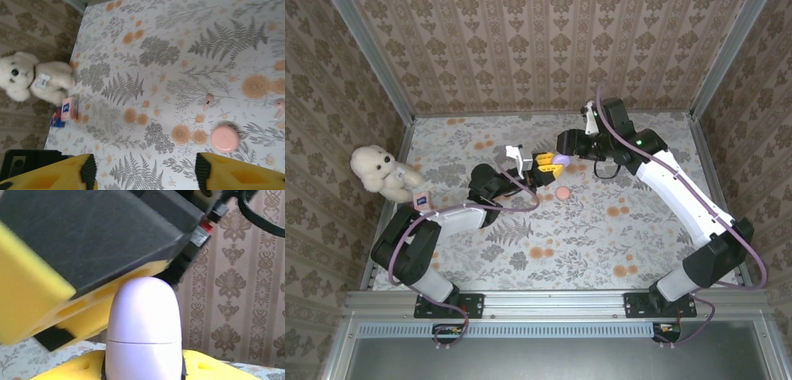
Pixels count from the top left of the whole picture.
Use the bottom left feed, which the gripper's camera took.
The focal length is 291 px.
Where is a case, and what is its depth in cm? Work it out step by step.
Position in the image: (143, 354)
Edge pixels: (106, 358), (182, 358)
Span in pixels = 182 − 106 = 76 px
Actual span ≈ 1.9 cm
Distance from the camera = focal length × actual span ÷ span in pixels = 291 × 1.9 ÷ 76 = 7.3 cm
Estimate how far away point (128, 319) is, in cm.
7.3
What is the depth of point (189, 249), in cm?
13.4
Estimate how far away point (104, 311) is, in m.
0.157
